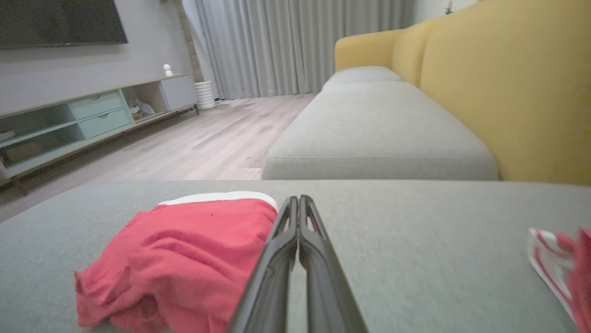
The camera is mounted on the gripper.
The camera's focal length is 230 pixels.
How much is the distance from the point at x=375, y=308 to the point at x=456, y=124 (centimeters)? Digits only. 62.3
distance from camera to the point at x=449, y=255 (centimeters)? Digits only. 20.4
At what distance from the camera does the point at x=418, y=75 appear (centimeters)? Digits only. 131.5
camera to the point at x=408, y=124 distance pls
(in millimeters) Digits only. 609
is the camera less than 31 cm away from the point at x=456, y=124 No.
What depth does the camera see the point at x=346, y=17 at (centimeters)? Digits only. 290.0
